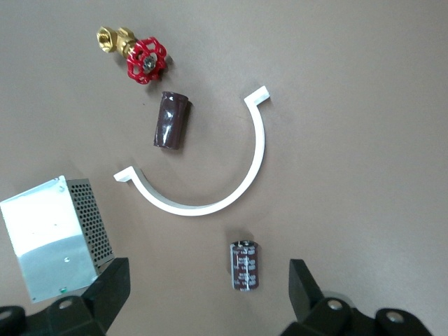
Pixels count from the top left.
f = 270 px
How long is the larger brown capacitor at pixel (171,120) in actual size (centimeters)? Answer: 6.1
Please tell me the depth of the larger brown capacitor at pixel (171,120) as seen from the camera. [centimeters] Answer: 29.9
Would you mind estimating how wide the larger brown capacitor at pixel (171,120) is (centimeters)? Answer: 2.7
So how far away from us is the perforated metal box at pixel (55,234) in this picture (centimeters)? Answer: 31.4
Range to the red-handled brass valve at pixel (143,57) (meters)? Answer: 0.282
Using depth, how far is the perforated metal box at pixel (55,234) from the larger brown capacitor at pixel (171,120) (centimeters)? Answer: 19.1
